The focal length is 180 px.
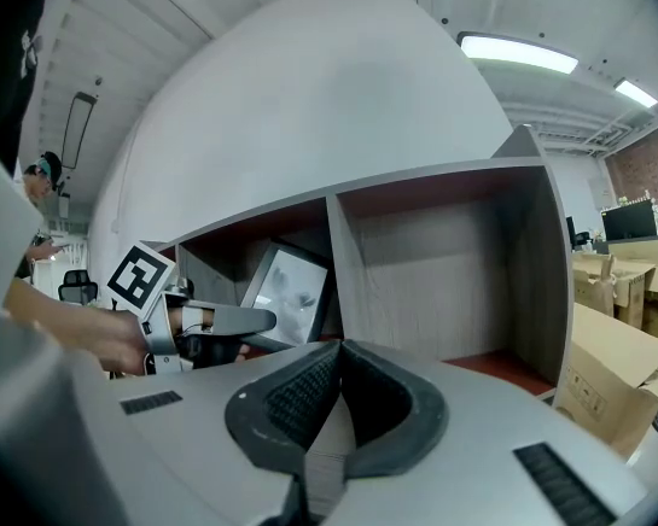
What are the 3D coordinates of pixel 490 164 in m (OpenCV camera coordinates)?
(0.167, -0.100, 0.132)

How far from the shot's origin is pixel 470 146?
9.41 inches

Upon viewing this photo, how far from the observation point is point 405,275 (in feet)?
0.933

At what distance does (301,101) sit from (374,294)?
476mm

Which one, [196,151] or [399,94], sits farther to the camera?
[196,151]

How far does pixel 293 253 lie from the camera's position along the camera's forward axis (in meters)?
0.263

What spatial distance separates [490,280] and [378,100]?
0.412 m

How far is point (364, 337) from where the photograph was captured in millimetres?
219

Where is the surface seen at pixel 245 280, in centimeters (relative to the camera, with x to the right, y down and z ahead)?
(-18.8, 4.1, 39.5)

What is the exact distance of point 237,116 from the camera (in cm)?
42.5

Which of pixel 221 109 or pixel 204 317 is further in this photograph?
pixel 221 109

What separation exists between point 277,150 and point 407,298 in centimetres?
41.7

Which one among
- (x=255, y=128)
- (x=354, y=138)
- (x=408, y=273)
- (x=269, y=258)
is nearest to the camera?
(x=269, y=258)

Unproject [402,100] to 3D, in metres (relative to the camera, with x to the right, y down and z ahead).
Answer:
(0.148, -0.333, 0.275)

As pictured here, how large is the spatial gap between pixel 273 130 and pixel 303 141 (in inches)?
4.13

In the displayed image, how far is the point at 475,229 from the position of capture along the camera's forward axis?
24.4cm

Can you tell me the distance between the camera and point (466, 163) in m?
0.141

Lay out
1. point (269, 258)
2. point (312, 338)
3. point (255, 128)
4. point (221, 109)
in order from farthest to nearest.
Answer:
point (221, 109) → point (255, 128) → point (269, 258) → point (312, 338)

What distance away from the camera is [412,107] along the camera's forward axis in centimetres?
27.0

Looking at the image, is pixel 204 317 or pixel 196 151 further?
pixel 196 151

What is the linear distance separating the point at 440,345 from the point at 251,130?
64.9cm

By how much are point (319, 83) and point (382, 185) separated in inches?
15.99

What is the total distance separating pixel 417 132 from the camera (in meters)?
0.271
